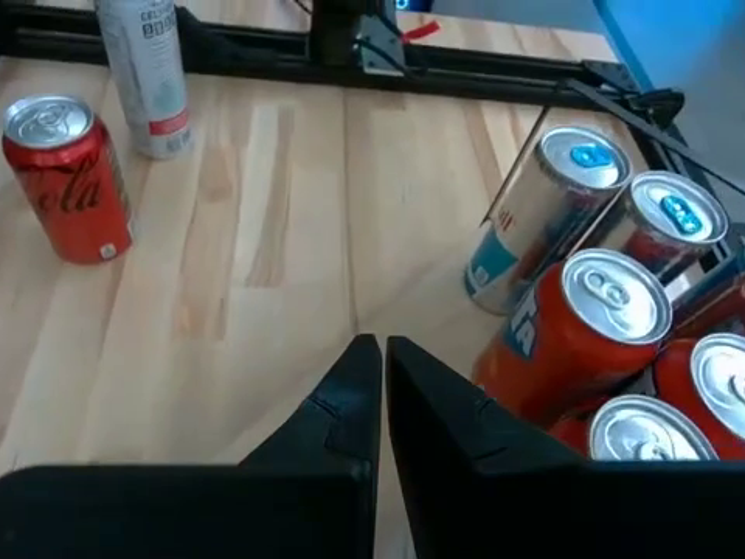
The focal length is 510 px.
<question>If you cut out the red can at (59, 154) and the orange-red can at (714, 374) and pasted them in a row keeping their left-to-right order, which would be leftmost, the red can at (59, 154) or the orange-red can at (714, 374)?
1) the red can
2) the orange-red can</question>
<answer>1</answer>
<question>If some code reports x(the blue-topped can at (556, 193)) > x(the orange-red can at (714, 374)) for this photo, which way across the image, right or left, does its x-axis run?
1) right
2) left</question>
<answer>2</answer>
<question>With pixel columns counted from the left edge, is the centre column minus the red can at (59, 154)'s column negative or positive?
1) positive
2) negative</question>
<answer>1</answer>
